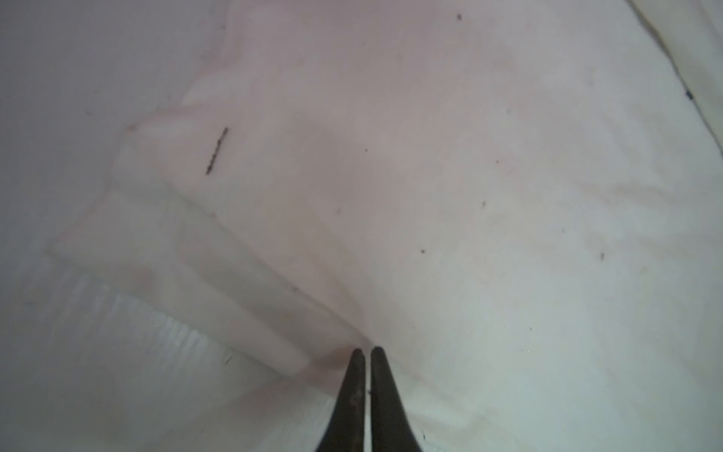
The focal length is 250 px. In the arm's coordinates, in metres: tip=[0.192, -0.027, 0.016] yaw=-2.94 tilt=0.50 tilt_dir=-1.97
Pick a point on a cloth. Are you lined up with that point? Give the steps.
Cloth: at (458, 200)
Spot straight below the gripper: (354, 354)
Error right in the picture ≈ 0.046 m
Error up in the picture ≈ 0.059 m
Picture right, in the arm's axes = (cos(yaw), sin(yaw)) = (cos(-2.94), sin(-2.94)) = (-0.980, -0.200)
Picture up, in the arm's axes = (-sin(yaw), cos(yaw)) = (0.200, -0.980)
Move = error right * picture right + error up * picture up = 0.046 * (-0.980, -0.200) + 0.059 * (0.200, -0.980) = (-0.033, -0.067) m
Goal = tip + move = (0.192, -0.027) + (-0.033, -0.067) = (0.159, -0.094) m
Distance to move = sqrt((-0.033)^2 + (-0.067)^2) = 0.075 m
Lined up (within 0.02 m)? 0.075 >= 0.02, so no
